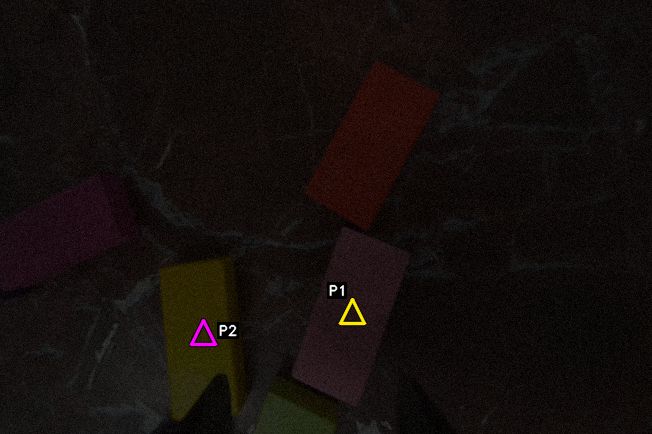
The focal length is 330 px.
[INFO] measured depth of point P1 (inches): 5.1
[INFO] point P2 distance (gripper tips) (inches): 2.4
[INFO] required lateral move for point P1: right
